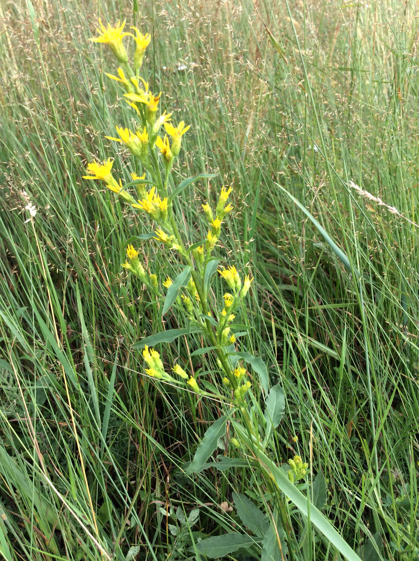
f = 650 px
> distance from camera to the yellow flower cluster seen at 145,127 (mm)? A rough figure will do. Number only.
275
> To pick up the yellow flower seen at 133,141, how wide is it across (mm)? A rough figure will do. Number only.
15
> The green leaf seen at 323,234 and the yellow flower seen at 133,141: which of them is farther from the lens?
green leaf
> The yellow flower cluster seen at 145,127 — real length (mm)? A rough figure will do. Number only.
85
